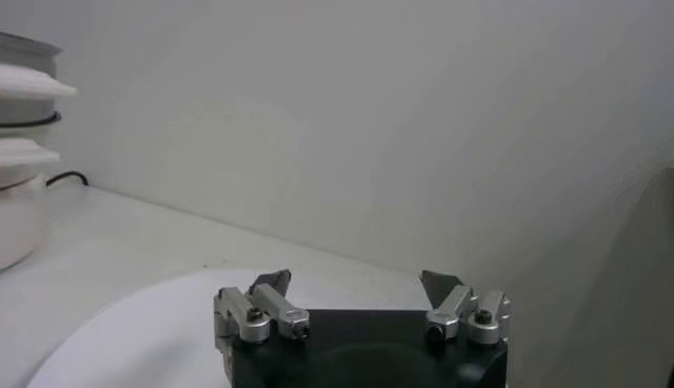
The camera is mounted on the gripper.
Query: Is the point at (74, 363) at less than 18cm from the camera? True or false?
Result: false
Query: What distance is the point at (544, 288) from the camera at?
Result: 57.5cm
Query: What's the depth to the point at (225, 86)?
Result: 54.3cm
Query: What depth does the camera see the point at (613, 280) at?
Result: 56.2cm
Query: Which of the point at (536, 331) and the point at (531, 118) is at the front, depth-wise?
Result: the point at (531, 118)
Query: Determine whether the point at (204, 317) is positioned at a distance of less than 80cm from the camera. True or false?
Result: true
